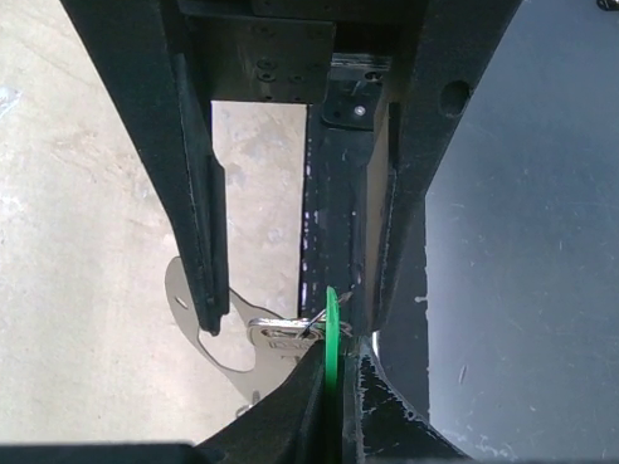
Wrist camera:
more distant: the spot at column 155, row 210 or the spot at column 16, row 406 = spot at column 155, row 210
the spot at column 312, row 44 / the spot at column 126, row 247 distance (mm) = 341
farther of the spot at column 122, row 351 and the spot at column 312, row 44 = spot at column 122, row 351
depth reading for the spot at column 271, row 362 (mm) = 440
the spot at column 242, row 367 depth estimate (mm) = 437
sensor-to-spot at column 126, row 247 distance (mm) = 450
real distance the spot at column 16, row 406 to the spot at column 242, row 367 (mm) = 158
